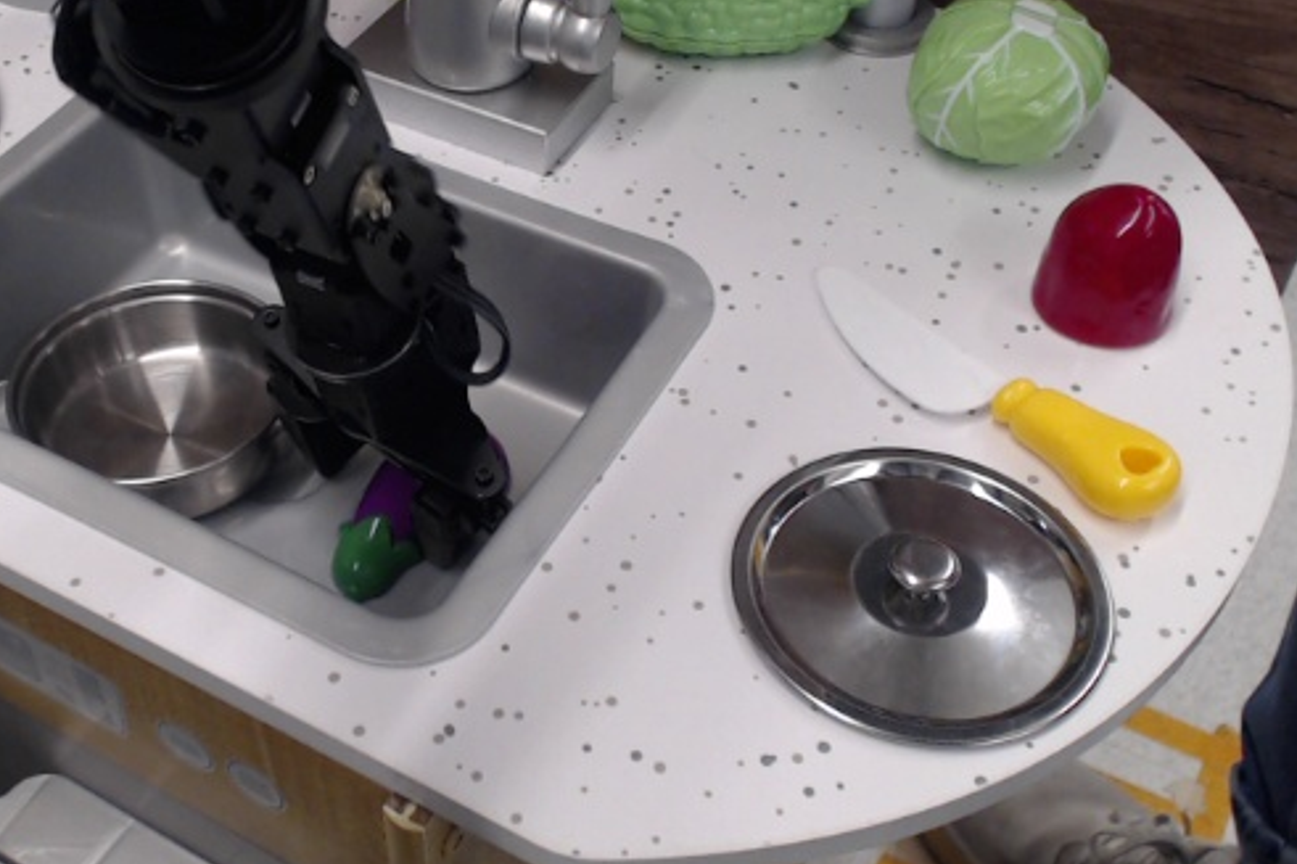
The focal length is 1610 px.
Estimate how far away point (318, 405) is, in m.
0.53
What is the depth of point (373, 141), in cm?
38.7
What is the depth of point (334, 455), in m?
0.56
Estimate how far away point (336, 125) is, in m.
0.37
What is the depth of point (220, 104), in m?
0.32
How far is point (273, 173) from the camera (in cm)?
35.5
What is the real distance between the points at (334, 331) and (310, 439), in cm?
9.8
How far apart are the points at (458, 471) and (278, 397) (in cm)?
7.4
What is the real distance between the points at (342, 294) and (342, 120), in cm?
6.9
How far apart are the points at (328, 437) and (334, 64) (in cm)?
20.1
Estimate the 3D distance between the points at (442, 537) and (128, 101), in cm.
20.1
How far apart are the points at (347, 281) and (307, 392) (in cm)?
10.5
